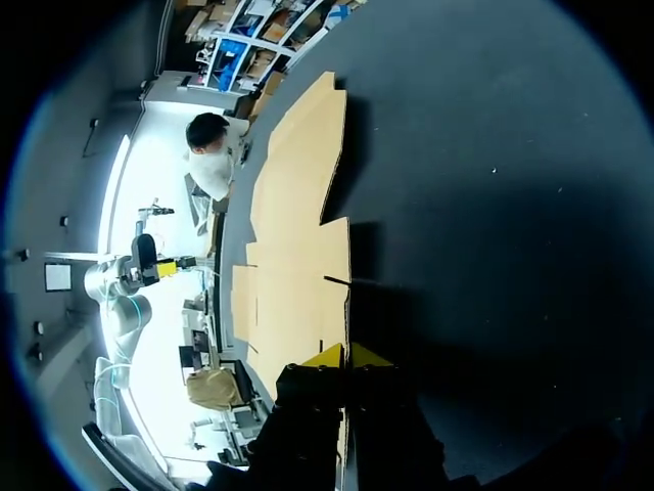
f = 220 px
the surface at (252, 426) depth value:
94.5 in
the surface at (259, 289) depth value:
10.2 in
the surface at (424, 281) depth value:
3.9 in
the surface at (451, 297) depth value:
3.5 in
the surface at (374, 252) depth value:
5.0 in
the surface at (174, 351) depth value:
89.8 in
